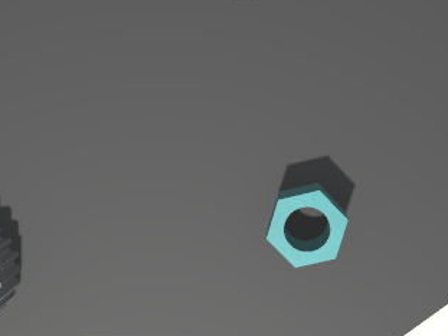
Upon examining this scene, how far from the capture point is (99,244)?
236 millimetres

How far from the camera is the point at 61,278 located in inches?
9.45

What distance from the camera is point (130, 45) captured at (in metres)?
0.222

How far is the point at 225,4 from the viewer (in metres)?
0.216

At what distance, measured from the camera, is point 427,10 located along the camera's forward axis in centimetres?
21.0

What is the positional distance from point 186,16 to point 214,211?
71mm

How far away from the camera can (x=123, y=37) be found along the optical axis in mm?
221

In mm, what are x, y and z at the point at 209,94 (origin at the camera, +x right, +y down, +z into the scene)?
(-5, -26, 222)

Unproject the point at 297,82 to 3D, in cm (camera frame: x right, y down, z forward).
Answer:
(2.6, -3.0, 21.8)

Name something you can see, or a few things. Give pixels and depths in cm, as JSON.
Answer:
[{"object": "nut", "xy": [312, 247], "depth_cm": 21.9}]

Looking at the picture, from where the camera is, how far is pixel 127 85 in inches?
8.83

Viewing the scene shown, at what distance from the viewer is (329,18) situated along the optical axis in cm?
21.3
